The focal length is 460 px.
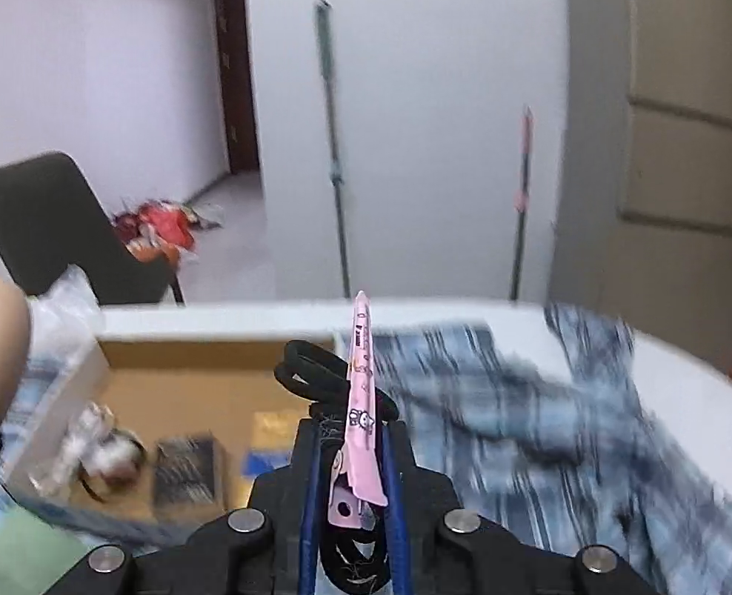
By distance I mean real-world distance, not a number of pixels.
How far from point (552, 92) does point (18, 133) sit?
217.3 centimetres

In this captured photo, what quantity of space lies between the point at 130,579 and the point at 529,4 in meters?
1.440

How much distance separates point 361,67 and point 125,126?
6.457ft

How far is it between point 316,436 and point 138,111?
3.108m

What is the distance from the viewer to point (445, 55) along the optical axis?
1.170 meters

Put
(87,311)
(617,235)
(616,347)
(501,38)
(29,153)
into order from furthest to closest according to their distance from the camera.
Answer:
1. (29,153)
2. (501,38)
3. (617,235)
4. (87,311)
5. (616,347)

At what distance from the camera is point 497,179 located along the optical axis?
132.9 cm

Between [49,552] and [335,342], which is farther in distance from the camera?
[335,342]

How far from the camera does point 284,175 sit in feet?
4.569

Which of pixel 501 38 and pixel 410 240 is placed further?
pixel 410 240

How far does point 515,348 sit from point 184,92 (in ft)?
11.551

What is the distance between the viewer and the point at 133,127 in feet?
8.282

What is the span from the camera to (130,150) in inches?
99.40

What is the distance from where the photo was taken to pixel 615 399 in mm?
310

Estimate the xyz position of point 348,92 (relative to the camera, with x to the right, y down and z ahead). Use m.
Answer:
(-0.046, -0.606, 1.254)

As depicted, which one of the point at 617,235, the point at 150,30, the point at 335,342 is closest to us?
the point at 335,342

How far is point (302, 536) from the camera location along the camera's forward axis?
7.4cm

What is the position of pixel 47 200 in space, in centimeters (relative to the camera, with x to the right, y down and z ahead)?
(-71.7, -22.9, 83.0)

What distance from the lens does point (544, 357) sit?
42.5 cm

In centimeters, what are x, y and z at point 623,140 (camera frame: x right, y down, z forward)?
(54.6, -33.5, 81.2)

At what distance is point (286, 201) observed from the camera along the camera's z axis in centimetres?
143.1

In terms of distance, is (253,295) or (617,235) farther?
(253,295)

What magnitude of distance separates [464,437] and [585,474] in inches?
4.12
